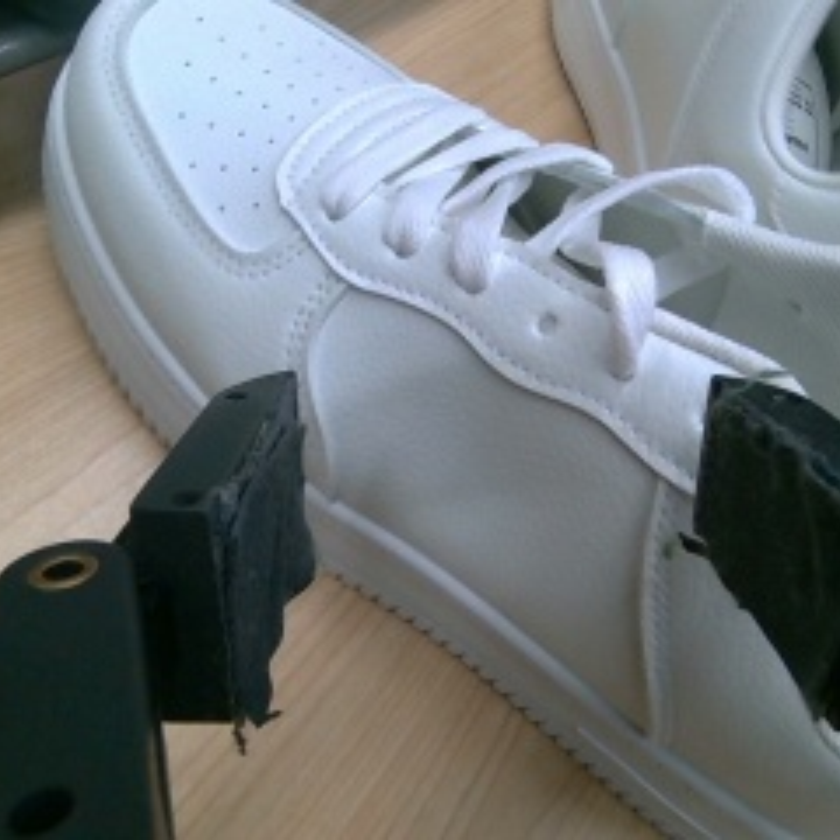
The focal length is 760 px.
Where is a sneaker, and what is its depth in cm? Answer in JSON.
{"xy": [316, 225], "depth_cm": 15.0}
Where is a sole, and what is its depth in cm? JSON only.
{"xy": [369, 558], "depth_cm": 17.0}
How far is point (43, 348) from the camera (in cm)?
18.8
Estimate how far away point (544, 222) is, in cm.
15.8
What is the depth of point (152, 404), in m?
0.180
